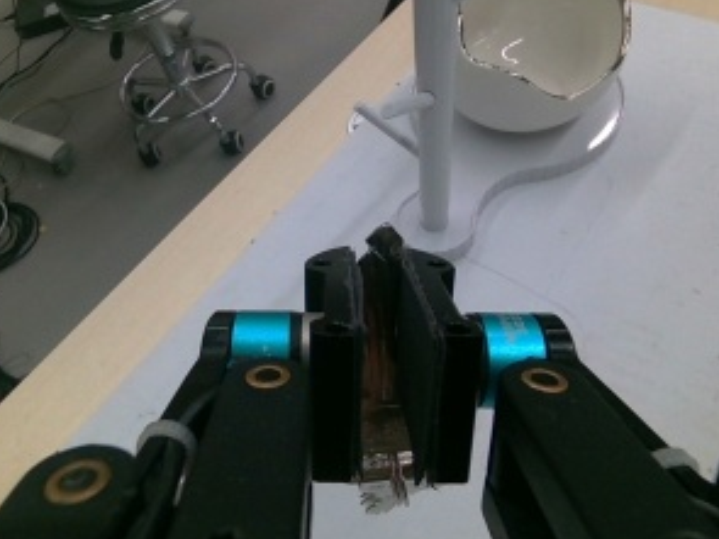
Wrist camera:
Prompt: Work out how far point column 40, row 313 is from the camera's viewpoint.
Response: 116.3 centimetres

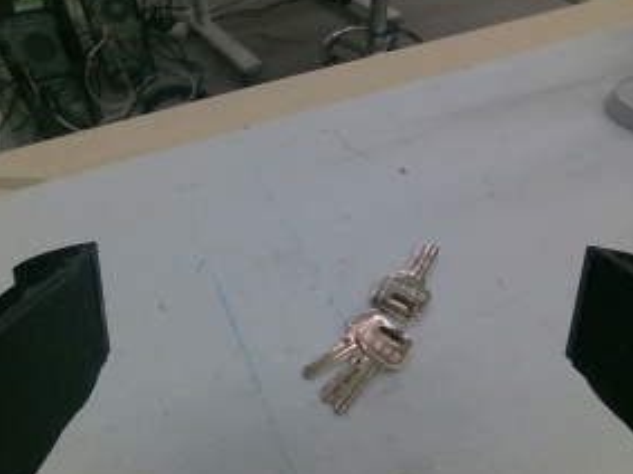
Prompt: Work out how far point column 14, row 186 is from the camera's viewpoint.
Response: 34.4 centimetres

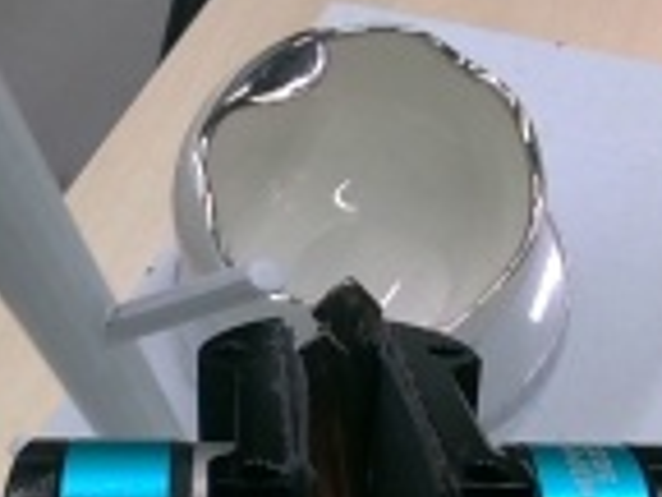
Prompt: Work out how far the short side peg at column 190, row 301 is from the camera's viewpoint.
Response: 18.8 centimetres

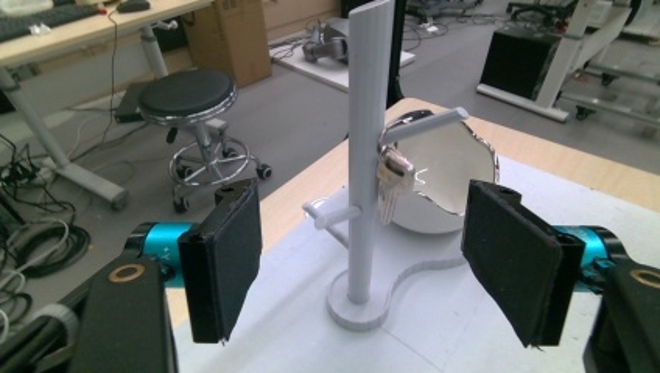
Prompt: Work out how far the post at column 366, row 94 is from the camera's viewpoint.
Response: 16.9 centimetres

